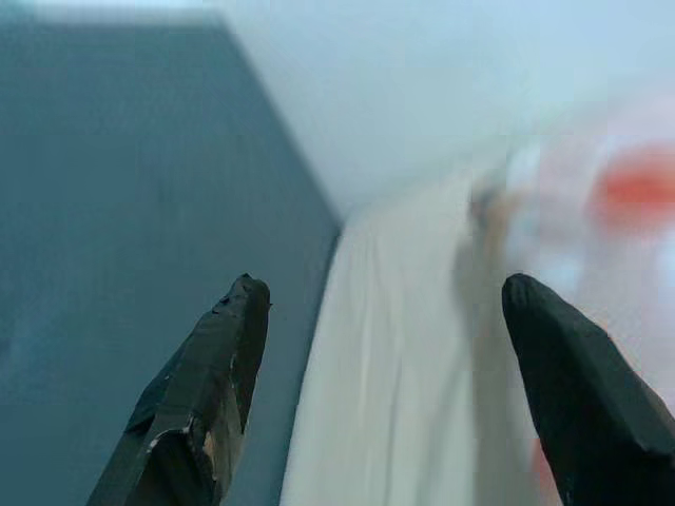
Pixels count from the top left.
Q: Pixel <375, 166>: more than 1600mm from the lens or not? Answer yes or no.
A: no
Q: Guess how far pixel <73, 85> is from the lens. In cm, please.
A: 34.3cm
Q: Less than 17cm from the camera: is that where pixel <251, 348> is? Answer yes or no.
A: yes
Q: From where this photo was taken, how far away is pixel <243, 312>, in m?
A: 0.086m
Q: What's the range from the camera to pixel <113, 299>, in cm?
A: 30.4cm
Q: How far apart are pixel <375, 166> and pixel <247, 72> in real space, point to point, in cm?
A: 29.2cm
